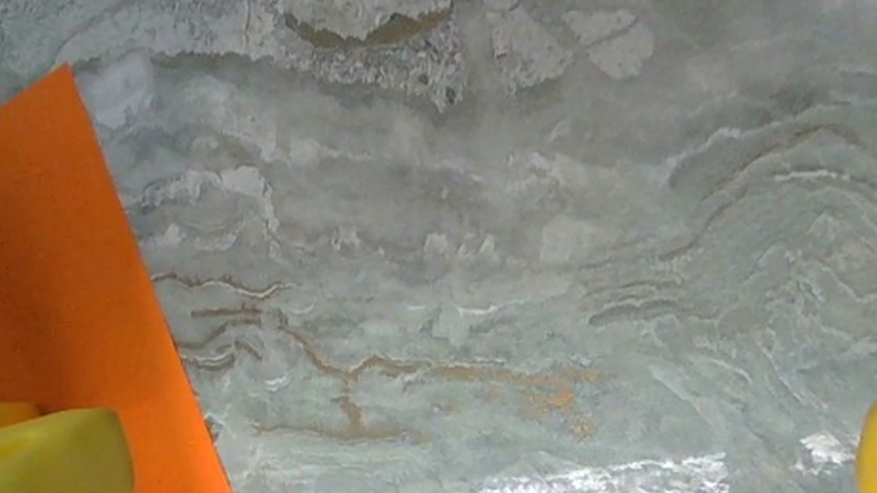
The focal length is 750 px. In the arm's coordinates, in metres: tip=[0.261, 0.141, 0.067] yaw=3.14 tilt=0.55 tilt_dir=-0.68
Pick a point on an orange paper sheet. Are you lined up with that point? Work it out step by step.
Orange paper sheet: pixel (14, 284)
Going straight down, the gripper lands at: (614, 316)
Error right in the picture ≈ -0.175 m
Error up in the picture ≈ -0.010 m, ignoring height (the point only appears above the landing spot because of the viewpoint)
Picture right, in the arm's axes = (cos(yaw), sin(yaw)) = (cos(3.14), sin(3.14)) = (-1.000, 0.002)
Picture up, in the arm's axes = (-sin(yaw), cos(yaw)) = (-0.002, -1.000)
Move = error right × picture right + error up × picture up = -0.175 × (-1.000, 0.002) + (-0.010) × (-0.002, -1.000) = (0.175, 0.010) m
Target = tip + move = (0.261, 0.141) + (0.175, 0.010) = (0.436, 0.151) m
Length of the move = √(0.175² + 0.010²) = 0.175 m
Lined up (within 0.02 m)? 0.175 ≥ 0.02, so no
